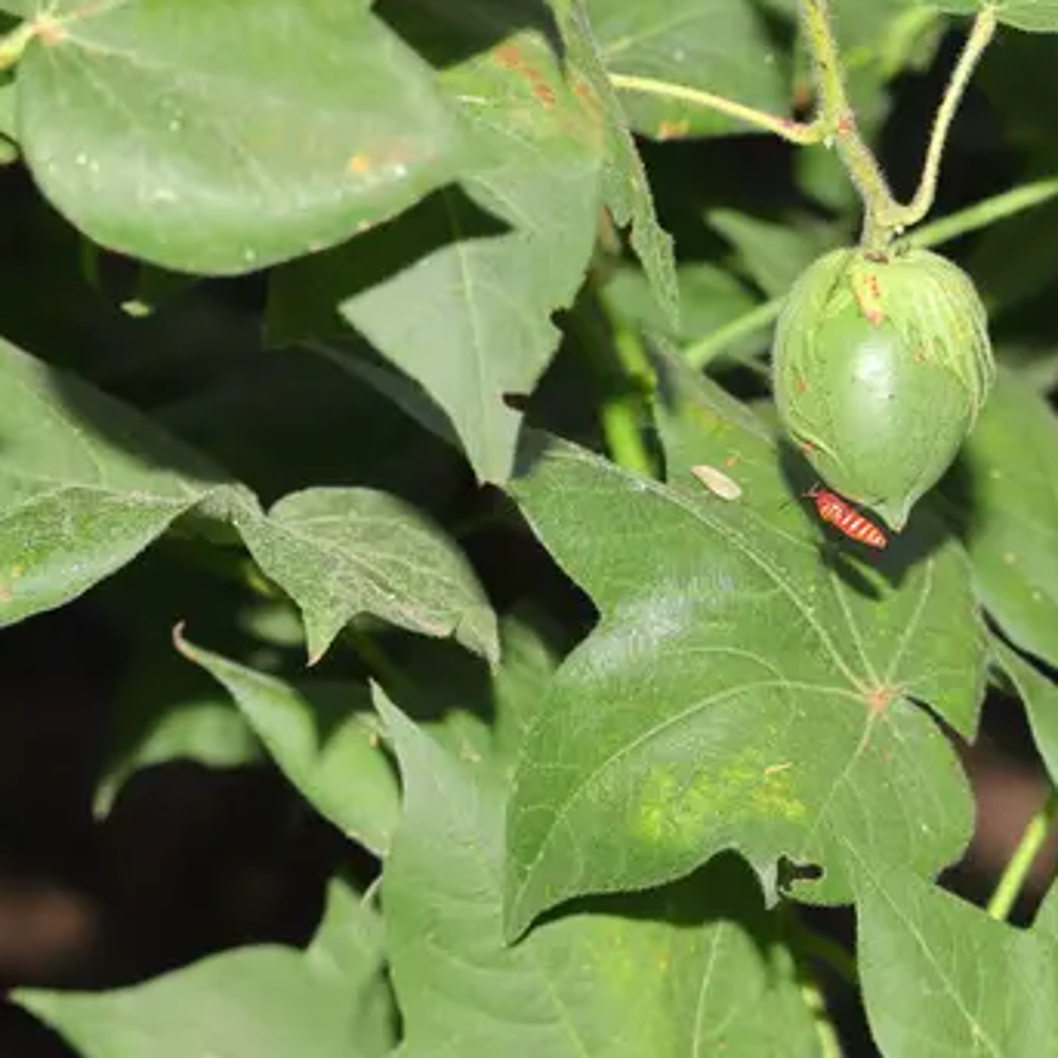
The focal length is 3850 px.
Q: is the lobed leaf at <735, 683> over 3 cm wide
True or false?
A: True.
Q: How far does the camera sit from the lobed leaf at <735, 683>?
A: 55.1 cm.
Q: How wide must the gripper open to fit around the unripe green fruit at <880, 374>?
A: 2.9 cm.
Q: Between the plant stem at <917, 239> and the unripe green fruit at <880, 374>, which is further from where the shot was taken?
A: The plant stem.
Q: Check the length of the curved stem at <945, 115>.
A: 3.2 cm.
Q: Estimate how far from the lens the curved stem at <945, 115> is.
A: 51.4 cm.
